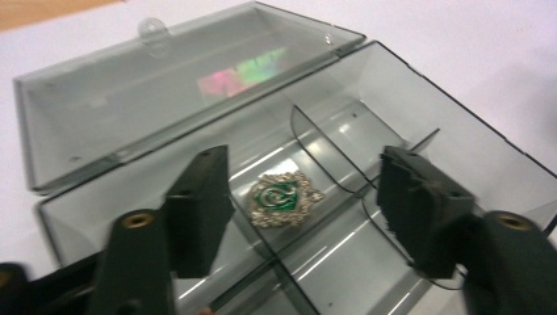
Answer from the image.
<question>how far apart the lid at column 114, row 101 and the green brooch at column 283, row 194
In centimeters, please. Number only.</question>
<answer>12.5</answer>
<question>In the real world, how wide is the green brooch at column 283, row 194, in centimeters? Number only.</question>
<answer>3.7</answer>
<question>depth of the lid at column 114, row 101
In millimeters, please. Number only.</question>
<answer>181</answer>
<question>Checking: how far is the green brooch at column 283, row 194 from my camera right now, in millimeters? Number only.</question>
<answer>146</answer>
